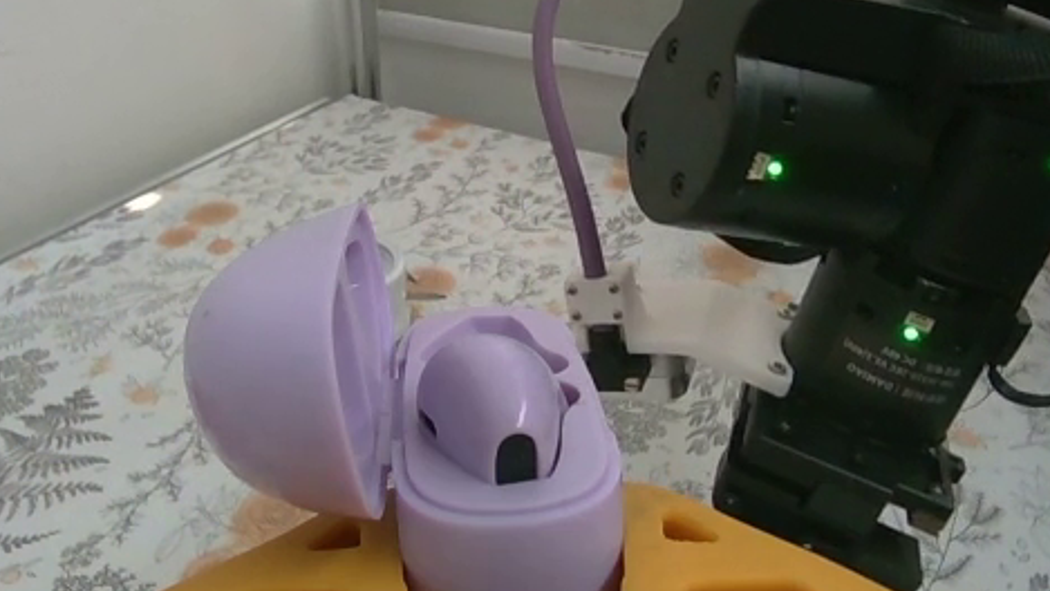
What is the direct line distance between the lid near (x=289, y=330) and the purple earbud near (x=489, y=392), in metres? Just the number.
0.018
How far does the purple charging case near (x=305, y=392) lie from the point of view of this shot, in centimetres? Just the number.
6.9
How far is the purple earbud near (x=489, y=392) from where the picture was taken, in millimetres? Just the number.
75
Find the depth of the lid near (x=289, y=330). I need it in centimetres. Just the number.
7.1
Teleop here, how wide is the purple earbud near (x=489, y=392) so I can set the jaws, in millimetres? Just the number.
13
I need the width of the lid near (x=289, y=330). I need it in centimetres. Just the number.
1.9
